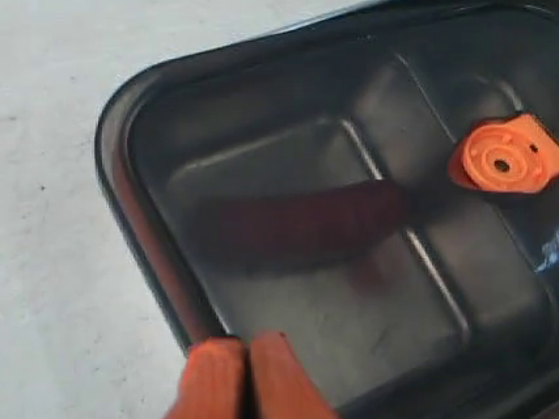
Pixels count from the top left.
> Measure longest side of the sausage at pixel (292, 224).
9.2 centimetres
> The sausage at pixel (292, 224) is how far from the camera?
25.0 centimetres
